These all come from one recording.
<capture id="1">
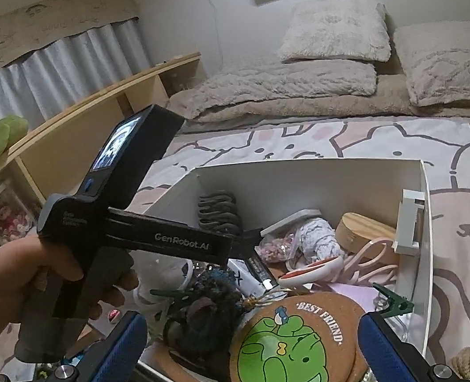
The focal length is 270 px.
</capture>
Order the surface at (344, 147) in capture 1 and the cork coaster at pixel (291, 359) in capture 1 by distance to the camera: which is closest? the cork coaster at pixel (291, 359) in capture 1
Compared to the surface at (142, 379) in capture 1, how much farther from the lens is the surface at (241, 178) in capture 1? roughly 13.9cm
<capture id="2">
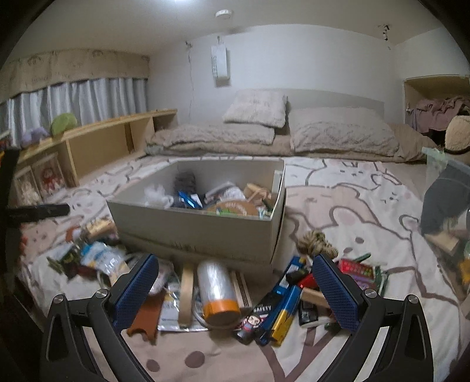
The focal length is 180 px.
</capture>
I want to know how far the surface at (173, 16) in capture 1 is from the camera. roughly 123.7cm
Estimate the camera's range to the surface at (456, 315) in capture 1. roughly 17.7cm
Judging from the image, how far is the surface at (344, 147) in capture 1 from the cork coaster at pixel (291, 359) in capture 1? roughly 48.5cm
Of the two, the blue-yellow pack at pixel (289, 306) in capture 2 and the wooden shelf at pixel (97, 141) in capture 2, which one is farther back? the wooden shelf
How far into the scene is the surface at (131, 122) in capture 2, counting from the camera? roughly 114.6cm
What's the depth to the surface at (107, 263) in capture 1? roughly 17.2cm
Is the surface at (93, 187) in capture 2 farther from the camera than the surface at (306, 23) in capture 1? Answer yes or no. no
